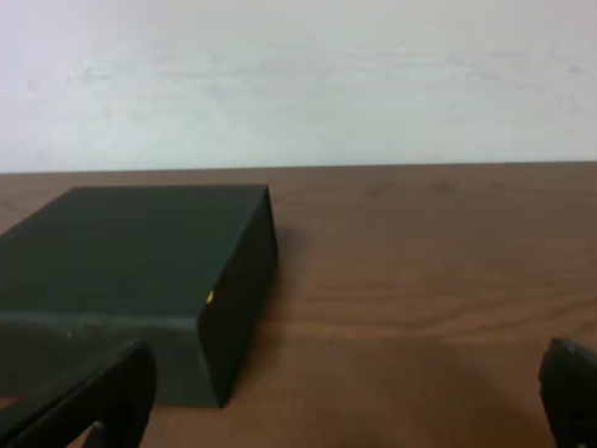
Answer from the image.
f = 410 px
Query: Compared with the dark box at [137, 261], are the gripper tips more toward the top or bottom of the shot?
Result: Bottom.
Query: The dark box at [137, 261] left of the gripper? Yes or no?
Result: yes
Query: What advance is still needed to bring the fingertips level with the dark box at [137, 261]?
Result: Approximately 17.4 centimeters.
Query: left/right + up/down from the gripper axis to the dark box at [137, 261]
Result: 14.6 centimeters to the left, 7.3 centimeters down.
